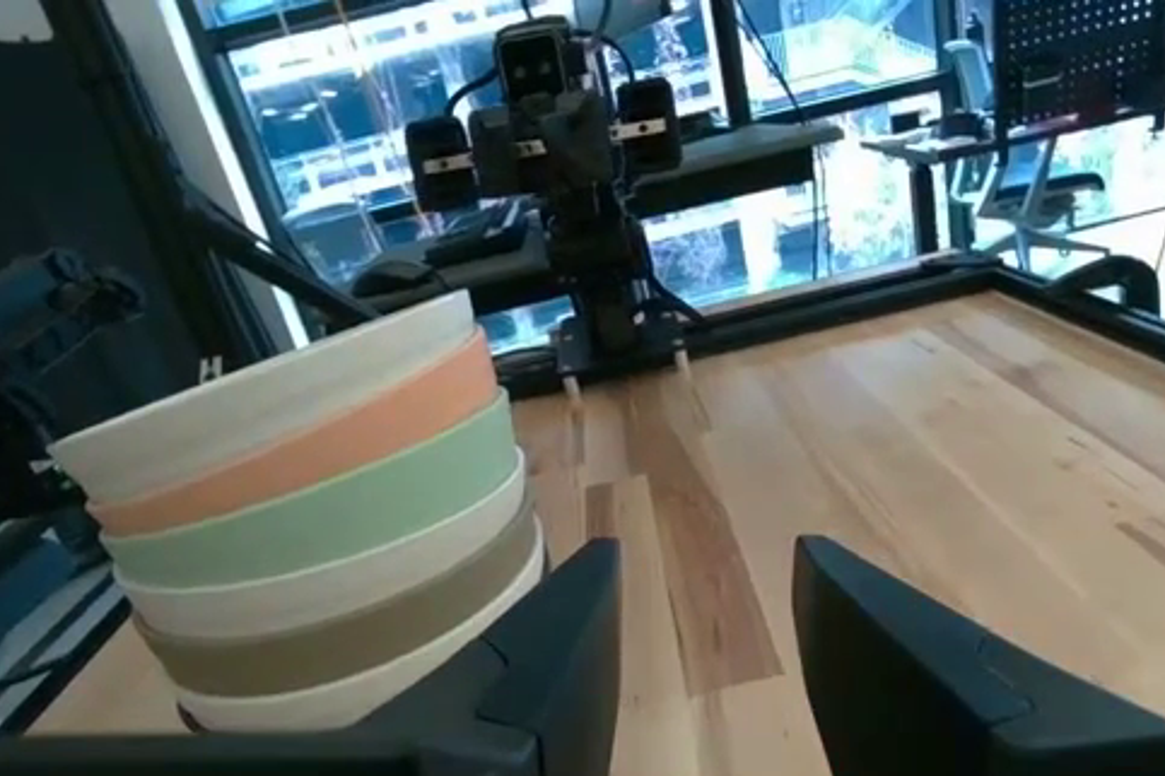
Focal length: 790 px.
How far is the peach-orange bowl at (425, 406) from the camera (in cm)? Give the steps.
Physical size ~ 12.8 cm
Edge pixels: (114, 536), (490, 366)
Apparent size = sqrt((490 - 114)**2 + (536 - 366)**2) = 413 px
Distance from the camera = focal length * physical size / apparent size = 790 * 12.8 / 413 = 24.5 cm
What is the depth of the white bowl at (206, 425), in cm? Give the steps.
Physical size ~ 12.9 cm
Edge pixels: (75, 478), (472, 322)
Apparent size = sqrt((472 - 75)**2 + (478 - 322)**2) = 427 px
Distance from the camera = focal length * physical size / apparent size = 790 * 12.9 / 427 = 23.9 cm
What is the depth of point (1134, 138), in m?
3.292
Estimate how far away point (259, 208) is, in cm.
343.5
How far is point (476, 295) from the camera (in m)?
1.100
